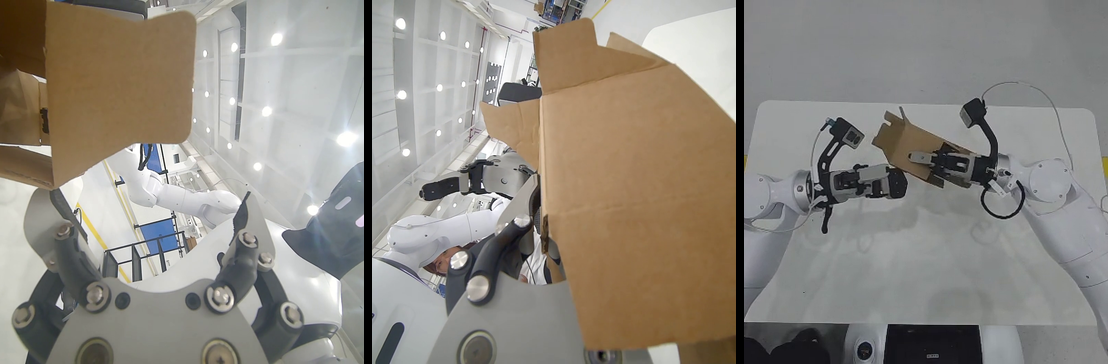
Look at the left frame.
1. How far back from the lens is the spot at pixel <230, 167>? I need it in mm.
That's 5653 mm.
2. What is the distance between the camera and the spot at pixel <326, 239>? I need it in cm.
The camera is 38.2 cm from the spot at pixel <326, 239>.
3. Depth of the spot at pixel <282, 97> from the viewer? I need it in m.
Approximately 3.563 m.
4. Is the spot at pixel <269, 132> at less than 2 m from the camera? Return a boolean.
False
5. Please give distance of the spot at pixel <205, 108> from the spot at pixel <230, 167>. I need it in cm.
I'd say 233.2 cm.
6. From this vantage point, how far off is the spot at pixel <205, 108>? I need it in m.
About 6.067 m from the camera.
